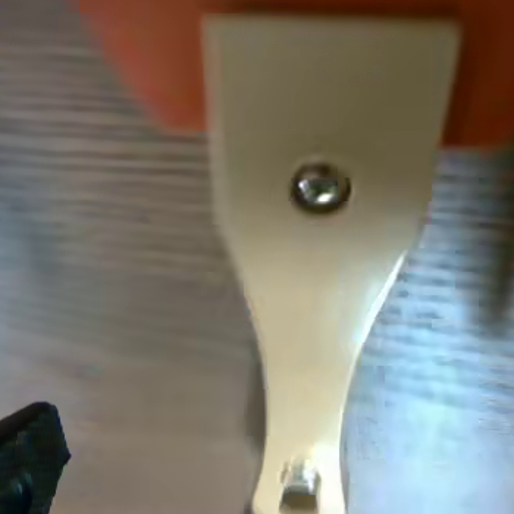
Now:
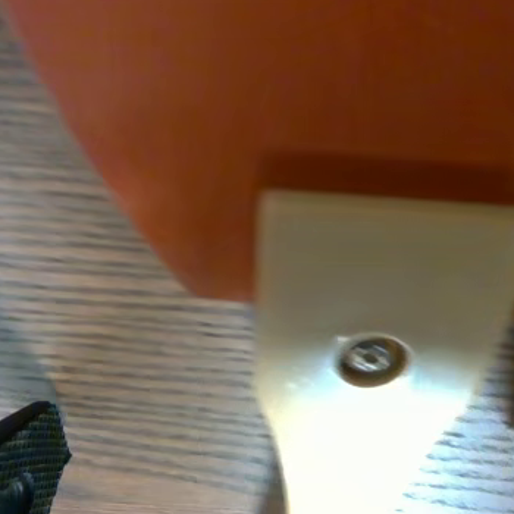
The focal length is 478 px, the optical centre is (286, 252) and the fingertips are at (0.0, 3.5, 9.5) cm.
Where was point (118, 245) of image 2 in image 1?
[109, 107]
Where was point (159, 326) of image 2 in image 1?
[148, 191]
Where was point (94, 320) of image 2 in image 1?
[91, 186]
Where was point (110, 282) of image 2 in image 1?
[104, 146]
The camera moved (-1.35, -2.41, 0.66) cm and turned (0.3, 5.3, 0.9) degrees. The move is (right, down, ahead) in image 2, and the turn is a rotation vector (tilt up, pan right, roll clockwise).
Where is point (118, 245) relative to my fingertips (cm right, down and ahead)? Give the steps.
In image 1: (109, 107)
Lens distortion: small
Without the rotation = (109, 107) rotated by (-0.3, -5.3, -0.9) degrees = (55, 107)
Parallax in y = 107 − 245 = -138 px
Pixels from centre = 107 − 252 = -145 px
Depth = (focal length × move down − pixels from centre × move ahead) / parallax = (478 × (-2.41) − (-145) × 0.66) / (-138) = (-1151.98 − (-95.7)) / (-138) = -1056.28 / (-138) = 7.7 cm
Right of the camera = (x − centre x) × depth / focal length = (118 − 286) × 7.7 / 478 = -2.7 cm
Down from the camera = (y − centre y) × depth / focal length = (245 − 252) × 7.7 / 478 = -0.1 cm
Offset = (right, down, depth) − fingertips = (-2.7, -0.1, 7.7) − (0.0, 3.5, 9.5) = (-2.7, -3.6, -1.8) cm
Would closing now pinch that exact spot? no
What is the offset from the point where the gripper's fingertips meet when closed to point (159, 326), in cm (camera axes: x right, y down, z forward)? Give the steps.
In image 1: (148, 191)
Lens distortion: small
Without the rotation = (148, 191) rotated by (-0.3, -5.3, -0.9) degrees = (98, 194)
Parallax in y = 194 − 326 = -132 px
Pixels from centre = 194 − 252 = -58 px
Depth = (focal length × move down − pixels from centre × move ahead) / parallax = (478 × (-2.41) − (-58) × 0.66) / (-132) = (-1151.98 − (-38.28)) / (-132) = -1113.7 / (-132) = 8.4 cm
Right of the camera = (x − centre x) × depth / focal length = (159 − 286) × 8.4 / 478 = -2.2 cm
Down from the camera = (y − centre y) × depth / focal length = (326 − 252) × 8.4 / 478 = 1.3 cm
Offset = (right, down, depth) − fingertips = (-2.2, 1.3, 8.4) − (0.0, 3.5, 9.5) = (-2.2, -2.2, -1.1) cm
Would closing now pinch that exact spot? no
